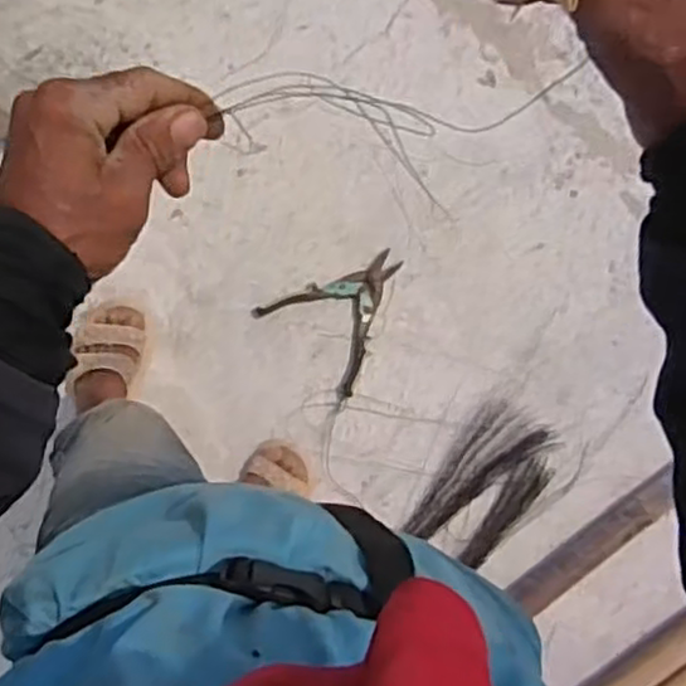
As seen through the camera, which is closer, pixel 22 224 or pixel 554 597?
pixel 22 224

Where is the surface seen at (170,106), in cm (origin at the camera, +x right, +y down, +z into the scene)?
(-8.2, -10.8, 41.8)

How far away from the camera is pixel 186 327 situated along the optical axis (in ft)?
4.325

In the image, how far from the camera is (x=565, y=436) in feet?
4.685

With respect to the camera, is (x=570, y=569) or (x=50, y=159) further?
(x=570, y=569)

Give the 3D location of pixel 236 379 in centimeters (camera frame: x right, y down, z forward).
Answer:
(-17.1, 6.2, 133.7)

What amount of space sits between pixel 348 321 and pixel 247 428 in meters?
0.233

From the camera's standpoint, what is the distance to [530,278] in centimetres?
148.2

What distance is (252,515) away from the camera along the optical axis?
0.481 meters

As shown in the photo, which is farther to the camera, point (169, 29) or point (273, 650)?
point (169, 29)

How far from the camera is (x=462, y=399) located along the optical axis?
1.395 m

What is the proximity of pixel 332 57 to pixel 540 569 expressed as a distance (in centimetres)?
89.1

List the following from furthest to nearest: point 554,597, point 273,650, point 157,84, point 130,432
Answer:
point 554,597, point 130,432, point 157,84, point 273,650

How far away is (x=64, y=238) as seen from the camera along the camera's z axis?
37.7cm

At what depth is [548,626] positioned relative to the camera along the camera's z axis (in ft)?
4.407

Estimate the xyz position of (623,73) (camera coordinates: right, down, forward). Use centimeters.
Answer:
(10.7, -10.1, 36.3)

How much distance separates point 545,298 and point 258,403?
0.510 m

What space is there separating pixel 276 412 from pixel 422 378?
9.50 inches

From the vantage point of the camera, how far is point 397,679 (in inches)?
9.22

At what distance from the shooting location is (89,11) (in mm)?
1414

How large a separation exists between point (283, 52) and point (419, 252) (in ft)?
1.304

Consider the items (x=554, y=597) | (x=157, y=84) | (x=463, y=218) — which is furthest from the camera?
(x=463, y=218)

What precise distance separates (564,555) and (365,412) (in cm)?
39.5
